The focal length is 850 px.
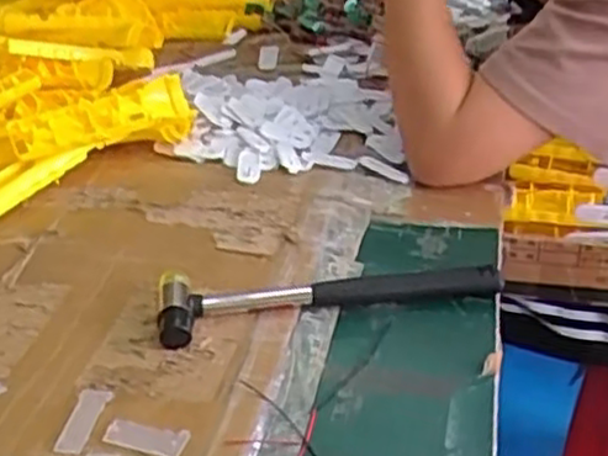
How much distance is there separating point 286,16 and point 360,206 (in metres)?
0.47

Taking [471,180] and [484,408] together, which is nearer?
[484,408]

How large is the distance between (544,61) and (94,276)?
386 mm

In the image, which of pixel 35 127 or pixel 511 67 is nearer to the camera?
pixel 511 67

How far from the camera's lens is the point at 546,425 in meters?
1.50

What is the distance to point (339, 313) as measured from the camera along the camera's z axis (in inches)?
23.36

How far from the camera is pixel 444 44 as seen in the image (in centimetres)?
69.4

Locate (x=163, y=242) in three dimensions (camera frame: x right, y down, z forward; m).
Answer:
(-0.110, 0.011, 0.666)

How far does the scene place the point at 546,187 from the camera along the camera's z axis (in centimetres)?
81.9

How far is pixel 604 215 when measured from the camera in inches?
29.45

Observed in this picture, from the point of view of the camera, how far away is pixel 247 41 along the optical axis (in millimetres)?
1083

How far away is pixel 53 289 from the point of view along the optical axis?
2.088 feet

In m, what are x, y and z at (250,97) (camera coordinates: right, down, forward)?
(-0.054, -0.132, 0.866)

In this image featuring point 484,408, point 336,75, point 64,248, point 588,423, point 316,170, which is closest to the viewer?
point 484,408

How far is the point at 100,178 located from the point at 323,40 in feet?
1.18

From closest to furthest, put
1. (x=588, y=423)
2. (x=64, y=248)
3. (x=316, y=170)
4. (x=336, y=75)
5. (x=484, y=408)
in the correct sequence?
(x=484, y=408), (x=64, y=248), (x=316, y=170), (x=336, y=75), (x=588, y=423)

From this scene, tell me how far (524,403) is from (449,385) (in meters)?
1.02

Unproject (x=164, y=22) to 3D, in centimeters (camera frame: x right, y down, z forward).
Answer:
(-18.1, -26.6, 110.0)

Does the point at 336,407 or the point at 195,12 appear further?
the point at 195,12

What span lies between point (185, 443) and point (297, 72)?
22.14 inches

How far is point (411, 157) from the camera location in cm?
75.4

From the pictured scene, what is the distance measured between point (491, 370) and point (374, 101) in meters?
0.41

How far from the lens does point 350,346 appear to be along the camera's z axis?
0.56 metres
